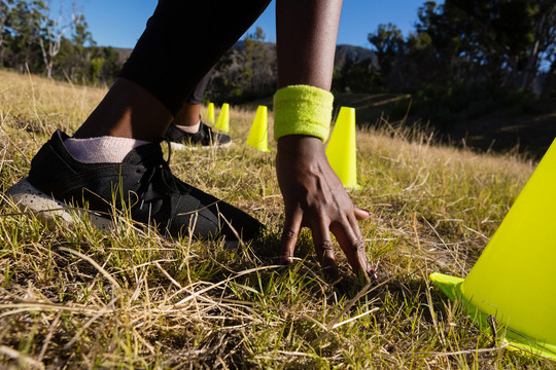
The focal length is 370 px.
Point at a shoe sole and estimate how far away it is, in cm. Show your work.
Pixel: (63, 211)
Endpoints: (7, 194), (246, 242)
Apparent span = sqrt((246 - 7)^2 + (242 - 194)^2) = 244 px
True span ≈ 23.9 cm
Distance from the camera = focal length * true span / apparent span = 370 * 23.9 / 244 = 36.2 cm
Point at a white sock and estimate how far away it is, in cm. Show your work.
Pixel: (101, 149)
Endpoints: (66, 148), (148, 142)
Apparent span = sqrt((148 - 66)^2 + (148 - 142)^2) = 82 px
True span ≈ 8.5 cm
Distance from the camera = focal length * true span / apparent span = 370 * 8.5 / 82 = 38.4 cm
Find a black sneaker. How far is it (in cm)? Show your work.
Pixel: (128, 193)
Endpoints: (29, 173), (262, 226)
Apparent span = sqrt((262 - 29)^2 + (226 - 173)^2) = 239 px
True span ≈ 25.1 cm
Distance from the camera = focal length * true span / apparent span = 370 * 25.1 / 239 = 38.9 cm
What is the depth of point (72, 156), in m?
0.36
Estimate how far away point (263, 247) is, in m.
0.41
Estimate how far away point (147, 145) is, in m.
0.40
